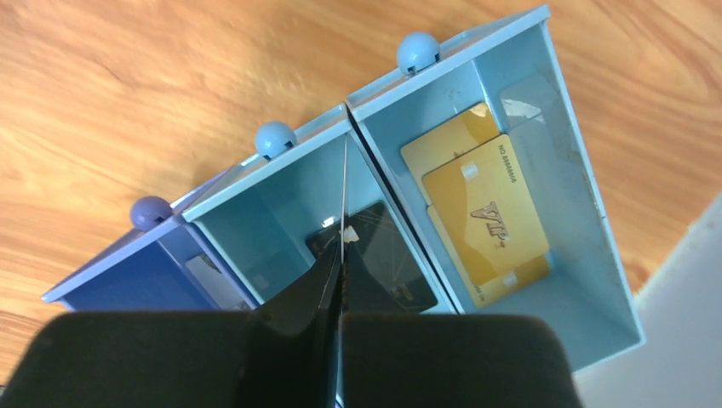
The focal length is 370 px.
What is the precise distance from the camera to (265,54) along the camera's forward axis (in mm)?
193

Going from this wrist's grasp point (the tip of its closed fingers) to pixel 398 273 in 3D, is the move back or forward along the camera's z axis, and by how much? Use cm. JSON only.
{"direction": "forward", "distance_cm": 5.6}

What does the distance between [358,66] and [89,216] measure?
185 mm

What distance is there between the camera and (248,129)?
0.679ft

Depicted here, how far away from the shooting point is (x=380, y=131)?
0.652 feet

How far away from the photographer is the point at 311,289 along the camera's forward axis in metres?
0.093

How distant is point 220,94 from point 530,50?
0.506 ft

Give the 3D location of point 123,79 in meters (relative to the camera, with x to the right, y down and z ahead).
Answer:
(-0.126, -0.066, 0.196)

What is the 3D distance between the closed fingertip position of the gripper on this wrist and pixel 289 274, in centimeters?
6.4

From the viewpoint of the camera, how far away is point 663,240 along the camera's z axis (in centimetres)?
24.0

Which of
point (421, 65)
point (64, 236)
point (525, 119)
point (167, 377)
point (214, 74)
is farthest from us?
point (64, 236)

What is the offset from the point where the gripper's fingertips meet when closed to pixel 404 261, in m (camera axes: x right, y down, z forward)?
(0.032, 0.013, 0.055)

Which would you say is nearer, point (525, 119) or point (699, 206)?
point (525, 119)

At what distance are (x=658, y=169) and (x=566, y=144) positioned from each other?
0.121 metres

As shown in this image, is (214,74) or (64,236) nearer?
(214,74)

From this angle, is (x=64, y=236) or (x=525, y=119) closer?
(x=525, y=119)

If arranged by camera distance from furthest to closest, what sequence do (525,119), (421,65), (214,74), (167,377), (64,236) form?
(64,236), (214,74), (525,119), (421,65), (167,377)

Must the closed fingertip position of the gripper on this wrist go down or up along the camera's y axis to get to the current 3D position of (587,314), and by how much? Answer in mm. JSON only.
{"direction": "down", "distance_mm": 44}

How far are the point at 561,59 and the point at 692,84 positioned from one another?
79 millimetres

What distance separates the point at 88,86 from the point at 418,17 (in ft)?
0.592

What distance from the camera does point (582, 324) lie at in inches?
7.94

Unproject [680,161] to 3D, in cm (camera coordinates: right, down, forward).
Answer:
(19.7, -2.5, 22.1)

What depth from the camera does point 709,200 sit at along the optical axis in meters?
0.231

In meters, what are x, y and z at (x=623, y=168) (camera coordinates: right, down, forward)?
(0.163, -0.021, 0.222)

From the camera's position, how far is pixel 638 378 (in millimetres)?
278

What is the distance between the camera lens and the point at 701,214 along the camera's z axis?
0.235 meters

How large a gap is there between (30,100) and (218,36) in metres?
0.111
